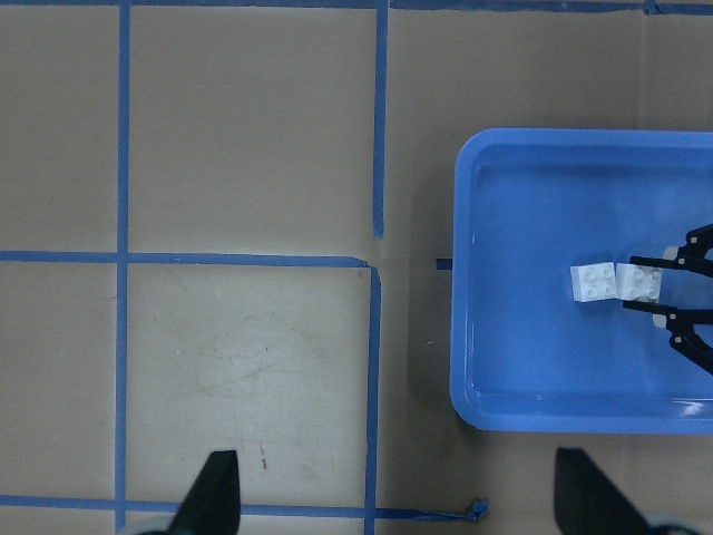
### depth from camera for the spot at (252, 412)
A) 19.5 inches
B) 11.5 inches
A)

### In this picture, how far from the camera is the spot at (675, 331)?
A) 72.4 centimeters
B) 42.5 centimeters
B)

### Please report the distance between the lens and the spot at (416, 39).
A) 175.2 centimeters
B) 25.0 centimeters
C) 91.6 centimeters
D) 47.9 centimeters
D)

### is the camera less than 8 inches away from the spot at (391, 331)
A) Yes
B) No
B)

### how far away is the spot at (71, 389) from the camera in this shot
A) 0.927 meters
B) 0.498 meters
B)

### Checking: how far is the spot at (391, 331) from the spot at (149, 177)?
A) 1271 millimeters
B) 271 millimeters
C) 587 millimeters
B)

